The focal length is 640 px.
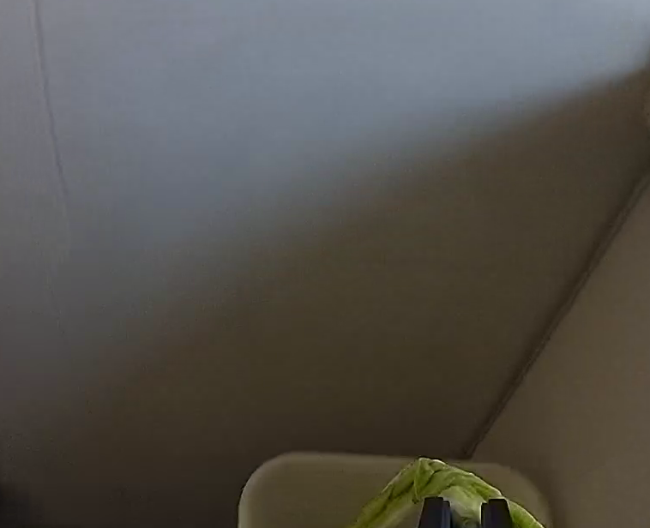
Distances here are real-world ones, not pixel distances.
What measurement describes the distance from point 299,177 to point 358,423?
286 mm

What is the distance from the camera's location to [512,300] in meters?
0.436

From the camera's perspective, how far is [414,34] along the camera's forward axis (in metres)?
0.291

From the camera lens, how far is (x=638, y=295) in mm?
359

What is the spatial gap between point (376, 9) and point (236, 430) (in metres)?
0.410

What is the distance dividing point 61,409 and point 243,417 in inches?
6.84

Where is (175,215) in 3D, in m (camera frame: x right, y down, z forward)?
(-0.091, -0.030, 0.376)

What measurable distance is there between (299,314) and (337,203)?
106 mm

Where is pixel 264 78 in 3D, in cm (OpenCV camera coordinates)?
(-3.3, -9.3, 31.0)

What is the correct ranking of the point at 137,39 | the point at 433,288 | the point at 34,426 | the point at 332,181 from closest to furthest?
the point at 137,39 → the point at 332,181 → the point at 433,288 → the point at 34,426

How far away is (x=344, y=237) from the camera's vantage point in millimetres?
392

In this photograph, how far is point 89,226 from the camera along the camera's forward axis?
382mm

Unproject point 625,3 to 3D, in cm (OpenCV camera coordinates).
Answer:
(13.7, -13.3, 26.7)

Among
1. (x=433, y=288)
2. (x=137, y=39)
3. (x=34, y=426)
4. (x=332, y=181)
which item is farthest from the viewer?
(x=34, y=426)

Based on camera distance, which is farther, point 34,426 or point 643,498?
point 34,426

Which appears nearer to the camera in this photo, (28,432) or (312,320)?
(312,320)

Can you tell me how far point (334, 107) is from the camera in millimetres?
323

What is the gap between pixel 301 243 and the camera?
39.5 cm

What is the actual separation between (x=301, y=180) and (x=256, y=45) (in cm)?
8.8

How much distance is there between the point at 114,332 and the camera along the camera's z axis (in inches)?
18.04

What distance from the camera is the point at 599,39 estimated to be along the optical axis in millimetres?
283

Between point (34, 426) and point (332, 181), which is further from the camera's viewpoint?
point (34, 426)

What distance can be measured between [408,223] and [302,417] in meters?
0.245
